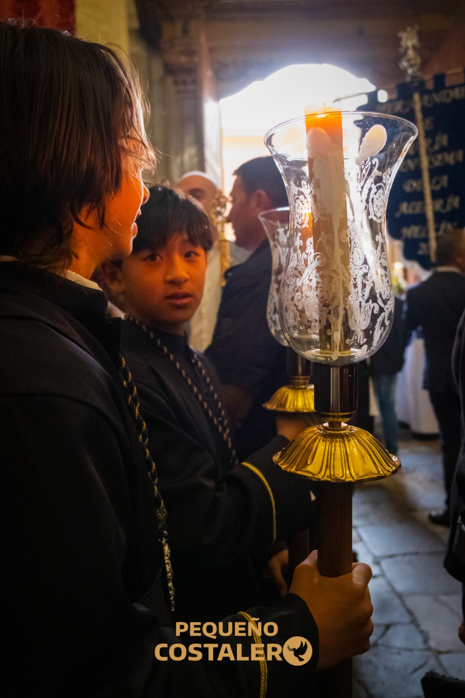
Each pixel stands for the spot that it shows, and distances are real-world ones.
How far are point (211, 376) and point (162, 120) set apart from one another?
11.8 ft

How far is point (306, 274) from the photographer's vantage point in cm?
60

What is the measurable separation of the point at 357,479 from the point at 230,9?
15.7 ft

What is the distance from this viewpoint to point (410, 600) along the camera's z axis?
2.15m

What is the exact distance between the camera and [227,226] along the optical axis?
2.79 metres

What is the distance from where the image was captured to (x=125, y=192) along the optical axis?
672 millimetres

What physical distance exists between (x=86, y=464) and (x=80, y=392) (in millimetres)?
68

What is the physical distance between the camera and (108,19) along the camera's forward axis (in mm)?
1944

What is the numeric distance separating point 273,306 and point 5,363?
0.76 m

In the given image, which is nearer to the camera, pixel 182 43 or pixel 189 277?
pixel 189 277

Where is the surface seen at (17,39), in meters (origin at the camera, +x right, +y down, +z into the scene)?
(-0.25, -0.36, 0.57)

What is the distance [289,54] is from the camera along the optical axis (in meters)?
4.33

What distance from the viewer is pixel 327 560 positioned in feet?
1.92

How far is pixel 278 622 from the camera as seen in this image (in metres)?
0.57

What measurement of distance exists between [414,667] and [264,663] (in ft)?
5.16

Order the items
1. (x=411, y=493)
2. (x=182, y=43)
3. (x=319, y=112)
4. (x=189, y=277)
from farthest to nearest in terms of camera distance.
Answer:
(x=182, y=43) → (x=411, y=493) → (x=189, y=277) → (x=319, y=112)

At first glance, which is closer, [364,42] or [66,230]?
[66,230]

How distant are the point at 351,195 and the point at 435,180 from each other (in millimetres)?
3122

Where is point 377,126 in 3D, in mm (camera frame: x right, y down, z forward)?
(168, -258, 573)

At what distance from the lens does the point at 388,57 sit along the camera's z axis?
4344mm

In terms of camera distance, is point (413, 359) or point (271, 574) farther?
point (413, 359)

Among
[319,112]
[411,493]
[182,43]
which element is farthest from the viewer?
[182,43]

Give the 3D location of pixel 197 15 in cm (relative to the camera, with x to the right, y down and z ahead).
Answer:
(-29, -277, 410)
